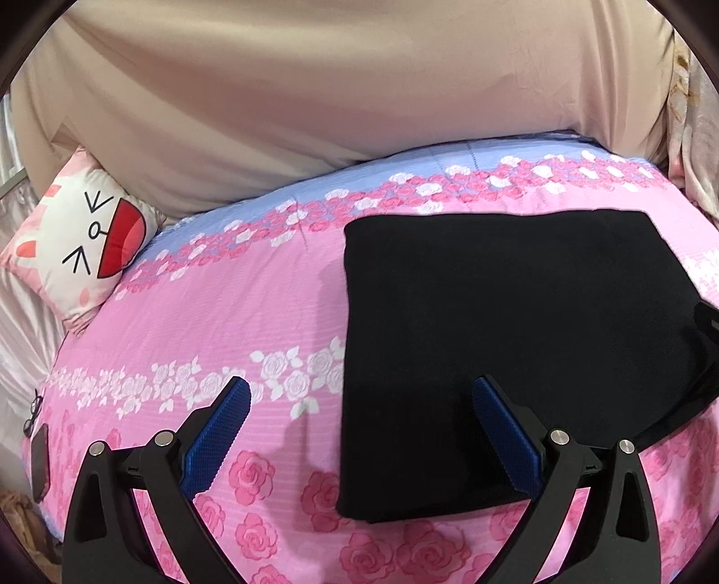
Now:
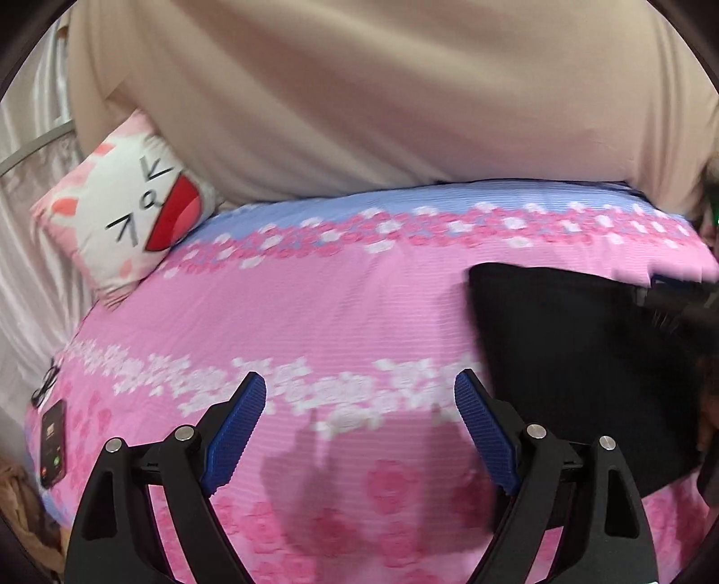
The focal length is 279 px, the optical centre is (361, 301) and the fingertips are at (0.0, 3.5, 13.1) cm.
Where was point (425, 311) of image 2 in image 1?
[304, 298]
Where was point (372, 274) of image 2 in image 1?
[267, 268]
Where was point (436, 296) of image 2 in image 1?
[319, 280]
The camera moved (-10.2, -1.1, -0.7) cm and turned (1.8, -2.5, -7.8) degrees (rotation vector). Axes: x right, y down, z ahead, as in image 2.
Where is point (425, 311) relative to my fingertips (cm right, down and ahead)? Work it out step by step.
Match in image 1: (304, 298)
Lens distortion: small
Without the rotation = (304, 298) rotated by (-1.8, 2.5, 7.8) degrees = (317, 300)
Parallax in x = 317 - 425 = -108 px
Pixels from centre = 317 - 361 = -44 px
Depth = (focal length * move right - pixels from centre * move ahead) / parallax = (279 * (-10.2) - (-44) * (-0.7)) / (-108) = (-2845.8 - 30.8) / (-108) = -2876.6 / (-108) = 26.6 cm
Right of the camera: about 6.3 cm
Down from the camera: about 1.0 cm
From the fingertips = (right, down, depth) - fingertips = (6.3, 1.0, 26.6) - (0.0, 3.5, 13.1) = (6.3, -2.5, 13.5) cm
If I closed now, would that point be between the fingertips? no
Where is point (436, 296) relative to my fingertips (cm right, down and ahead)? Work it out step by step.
Match in image 1: (319, 280)
Lens distortion: small
Without the rotation = (319, 280) rotated by (-1.8, 2.5, 7.8) degrees = (334, 284)
Parallax in x = 334 - 436 = -102 px
Pixels from centre = 334 - 361 = -27 px
Depth = (focal length * move right - pixels from centre * move ahead) / parallax = (279 * (-10.2) - (-27) * (-0.7)) / (-102) = (-2845.8 - 18.9) / (-102) = -2864.7 / (-102) = 28.1 cm
Right of the camera: about 7.7 cm
Down from the camera: about -0.6 cm
From the fingertips = (right, down, depth) - fingertips = (7.7, -0.6, 28.1) - (0.0, 3.5, 13.1) = (7.7, -4.1, 15.0) cm
If I closed now, would that point be between the fingertips? no
